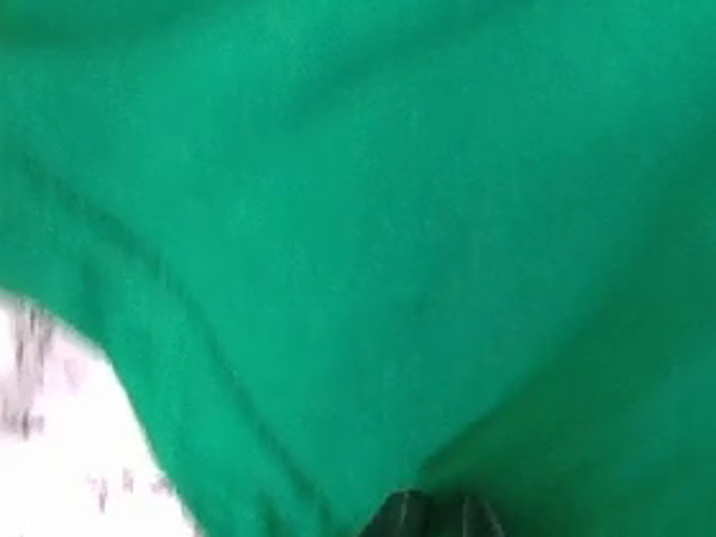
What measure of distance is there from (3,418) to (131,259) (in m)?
0.05

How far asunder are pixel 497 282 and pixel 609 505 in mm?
35

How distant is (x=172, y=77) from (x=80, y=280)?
0.128ft

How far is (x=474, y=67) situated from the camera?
12.8 centimetres

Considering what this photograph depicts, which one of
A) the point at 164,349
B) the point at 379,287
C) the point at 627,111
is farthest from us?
the point at 164,349

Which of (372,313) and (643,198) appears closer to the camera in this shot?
(643,198)

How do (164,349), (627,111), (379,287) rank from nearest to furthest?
1. (627,111)
2. (379,287)
3. (164,349)

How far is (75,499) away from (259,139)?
85 mm

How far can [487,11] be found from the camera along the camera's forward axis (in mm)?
126

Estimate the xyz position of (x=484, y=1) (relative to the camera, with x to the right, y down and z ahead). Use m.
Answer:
(0.016, -0.032, 0.125)

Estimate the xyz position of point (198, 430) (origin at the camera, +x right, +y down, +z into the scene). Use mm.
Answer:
(-26, 27, 166)

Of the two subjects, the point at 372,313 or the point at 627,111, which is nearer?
the point at 627,111

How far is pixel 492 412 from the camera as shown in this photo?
0.14 meters

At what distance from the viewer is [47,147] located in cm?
15.8

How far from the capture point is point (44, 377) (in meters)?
0.18

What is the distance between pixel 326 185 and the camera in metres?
0.14

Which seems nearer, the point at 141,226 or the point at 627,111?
the point at 627,111

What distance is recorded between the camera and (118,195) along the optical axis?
6.19 inches

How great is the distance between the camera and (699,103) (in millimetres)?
116

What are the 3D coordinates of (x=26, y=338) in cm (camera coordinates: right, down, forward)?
(-5.7, 1.3, 18.1)

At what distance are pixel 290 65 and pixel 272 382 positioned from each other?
47 mm

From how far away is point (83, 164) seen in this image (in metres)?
0.16
